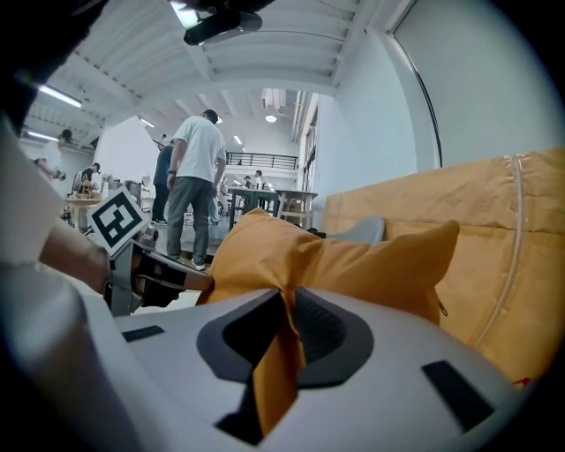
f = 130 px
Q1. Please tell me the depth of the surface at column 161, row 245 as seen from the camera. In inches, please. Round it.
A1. Roughly 67 in from the viewpoint.

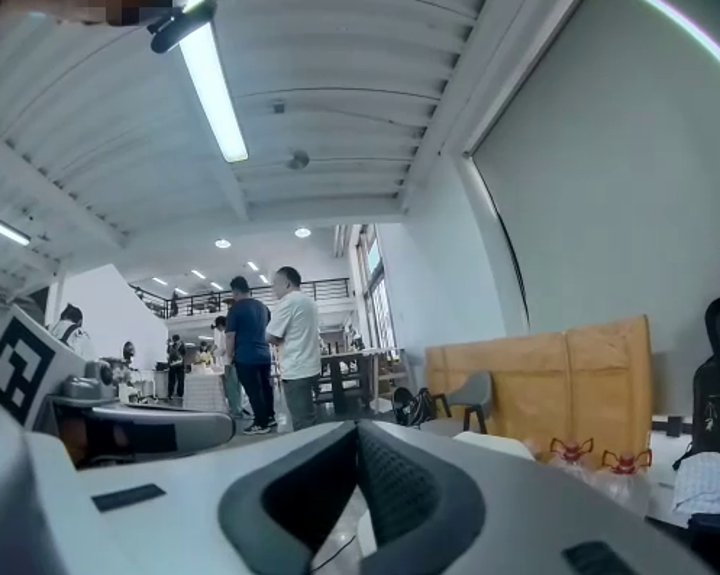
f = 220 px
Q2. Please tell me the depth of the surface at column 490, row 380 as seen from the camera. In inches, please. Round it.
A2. Roughly 51 in from the viewpoint.

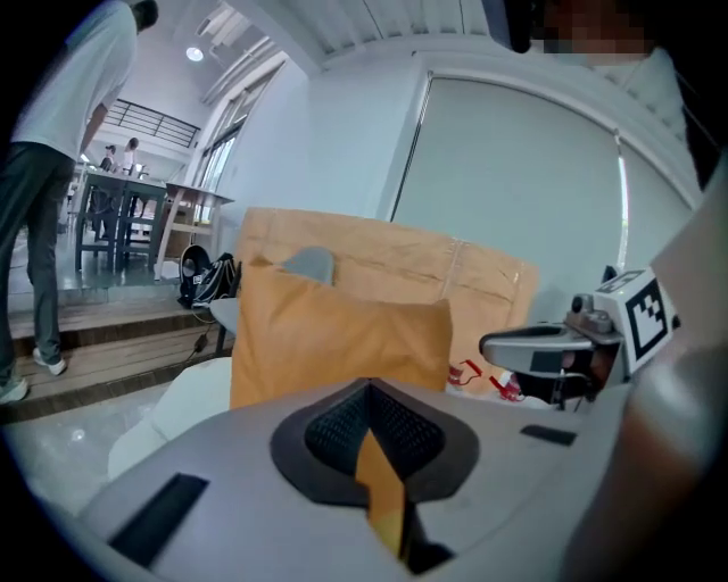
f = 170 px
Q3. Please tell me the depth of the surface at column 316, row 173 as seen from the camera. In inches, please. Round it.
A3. Roughly 40 in from the viewpoint.

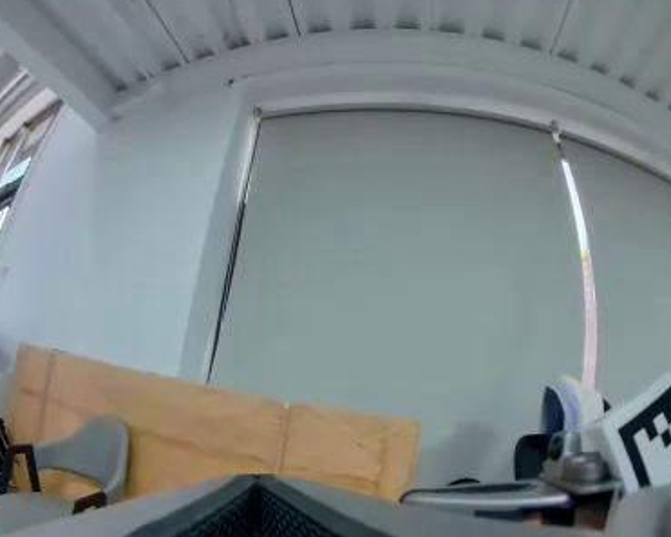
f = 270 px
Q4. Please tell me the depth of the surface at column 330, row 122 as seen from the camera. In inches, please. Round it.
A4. Roughly 62 in from the viewpoint.

